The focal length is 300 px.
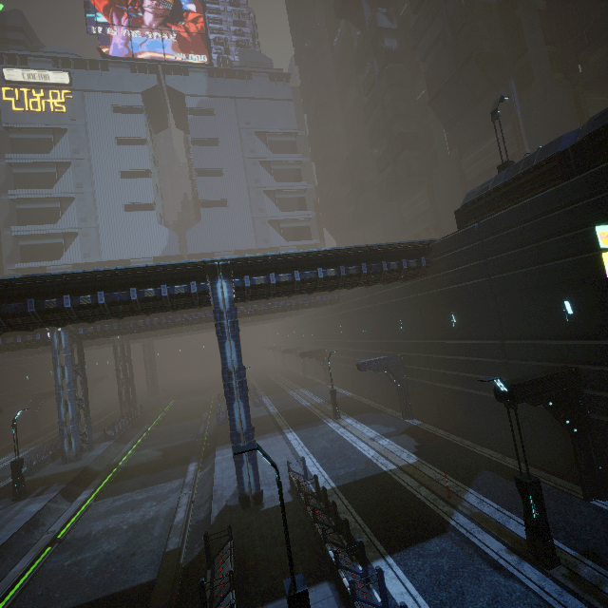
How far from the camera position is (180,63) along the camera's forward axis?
57.1 m

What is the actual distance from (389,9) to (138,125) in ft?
144

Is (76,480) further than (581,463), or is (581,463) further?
(76,480)

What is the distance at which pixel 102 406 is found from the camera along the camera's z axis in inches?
2127

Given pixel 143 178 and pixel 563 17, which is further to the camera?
pixel 143 178

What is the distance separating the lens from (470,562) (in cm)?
956

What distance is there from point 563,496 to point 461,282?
1015 cm

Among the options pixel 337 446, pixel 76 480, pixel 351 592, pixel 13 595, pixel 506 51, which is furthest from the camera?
pixel 506 51

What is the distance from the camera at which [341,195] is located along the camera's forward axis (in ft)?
206

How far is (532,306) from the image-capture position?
526 inches

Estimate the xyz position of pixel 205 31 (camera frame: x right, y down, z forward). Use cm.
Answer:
(-1918, -5310, 5931)

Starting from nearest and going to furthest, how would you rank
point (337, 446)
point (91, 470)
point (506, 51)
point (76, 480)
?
point (337, 446)
point (76, 480)
point (91, 470)
point (506, 51)

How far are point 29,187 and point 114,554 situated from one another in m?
58.5

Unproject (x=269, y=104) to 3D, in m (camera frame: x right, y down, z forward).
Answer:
(-6.96, -39.98, 61.06)

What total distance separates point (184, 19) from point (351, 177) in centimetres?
4591

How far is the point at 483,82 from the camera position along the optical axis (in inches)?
1094

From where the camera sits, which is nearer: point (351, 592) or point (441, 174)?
point (351, 592)

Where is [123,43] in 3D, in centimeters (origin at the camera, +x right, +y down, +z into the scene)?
(-3274, -4718, 5500)

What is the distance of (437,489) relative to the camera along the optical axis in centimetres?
1362

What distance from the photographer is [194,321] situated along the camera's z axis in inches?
1152

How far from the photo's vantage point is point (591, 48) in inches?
960

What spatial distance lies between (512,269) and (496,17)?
2924 centimetres

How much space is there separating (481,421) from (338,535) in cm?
1044
